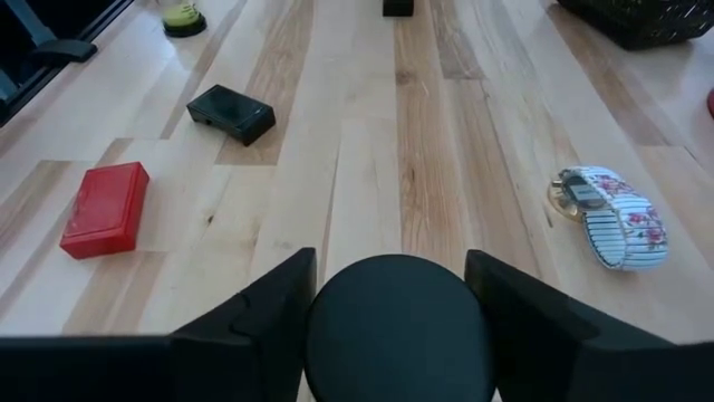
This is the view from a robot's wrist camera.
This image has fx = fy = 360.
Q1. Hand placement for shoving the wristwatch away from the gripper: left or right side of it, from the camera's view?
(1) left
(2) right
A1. (1) left

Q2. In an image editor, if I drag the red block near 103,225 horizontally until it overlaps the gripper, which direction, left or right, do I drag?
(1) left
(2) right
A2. (2) right

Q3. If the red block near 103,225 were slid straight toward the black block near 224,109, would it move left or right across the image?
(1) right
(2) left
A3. (1) right

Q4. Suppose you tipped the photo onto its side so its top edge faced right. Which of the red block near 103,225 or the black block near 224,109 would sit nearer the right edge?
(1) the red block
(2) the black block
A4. (2) the black block

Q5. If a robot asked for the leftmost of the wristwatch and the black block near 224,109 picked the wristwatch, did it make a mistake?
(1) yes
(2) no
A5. (1) yes

